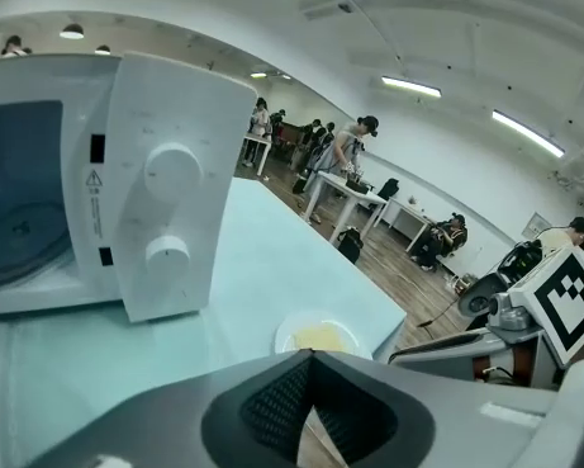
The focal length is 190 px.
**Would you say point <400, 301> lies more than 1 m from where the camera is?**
Yes.

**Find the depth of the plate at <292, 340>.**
0.25 m.

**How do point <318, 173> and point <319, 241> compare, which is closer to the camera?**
Point <319, 241>.

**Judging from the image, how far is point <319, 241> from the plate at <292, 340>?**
0.35 m.

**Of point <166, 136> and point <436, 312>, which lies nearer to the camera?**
Point <166, 136>.

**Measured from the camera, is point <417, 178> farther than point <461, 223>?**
Yes.

